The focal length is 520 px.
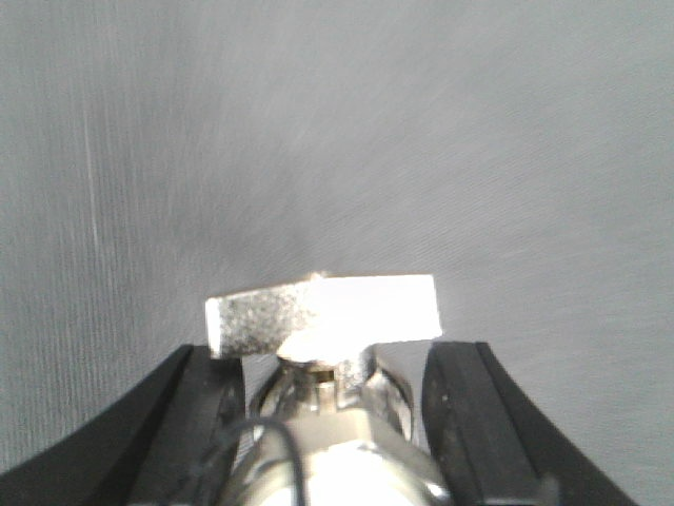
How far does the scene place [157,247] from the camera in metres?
0.251

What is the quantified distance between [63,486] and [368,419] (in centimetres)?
4.4

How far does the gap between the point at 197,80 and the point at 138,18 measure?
48mm

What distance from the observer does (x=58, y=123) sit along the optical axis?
265mm

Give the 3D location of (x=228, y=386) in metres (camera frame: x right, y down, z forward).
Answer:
(-0.018, 0.029, 0.100)

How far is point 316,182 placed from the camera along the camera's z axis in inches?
10.19

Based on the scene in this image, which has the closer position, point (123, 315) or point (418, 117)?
point (123, 315)

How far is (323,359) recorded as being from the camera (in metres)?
0.100

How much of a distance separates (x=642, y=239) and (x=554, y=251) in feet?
0.142

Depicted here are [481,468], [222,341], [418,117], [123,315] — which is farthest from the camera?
[418,117]

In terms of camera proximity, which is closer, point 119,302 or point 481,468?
point 481,468

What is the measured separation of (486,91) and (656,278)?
12.2 centimetres

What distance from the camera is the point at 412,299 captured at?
107 millimetres

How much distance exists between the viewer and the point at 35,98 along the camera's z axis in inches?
10.52

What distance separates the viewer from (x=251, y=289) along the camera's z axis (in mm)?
103

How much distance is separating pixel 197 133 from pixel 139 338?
103 mm

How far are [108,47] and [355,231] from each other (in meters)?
0.160

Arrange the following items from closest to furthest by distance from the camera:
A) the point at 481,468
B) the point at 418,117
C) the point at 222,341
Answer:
the point at 481,468 → the point at 222,341 → the point at 418,117

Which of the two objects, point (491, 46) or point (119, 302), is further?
point (491, 46)

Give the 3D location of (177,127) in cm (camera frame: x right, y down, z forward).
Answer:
(-7.4, -5.3, 26.5)

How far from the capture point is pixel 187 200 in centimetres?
25.6

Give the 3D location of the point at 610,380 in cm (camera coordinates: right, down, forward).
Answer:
(13.0, 6.7, 23.9)

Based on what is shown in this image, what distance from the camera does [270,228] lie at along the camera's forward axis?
254mm
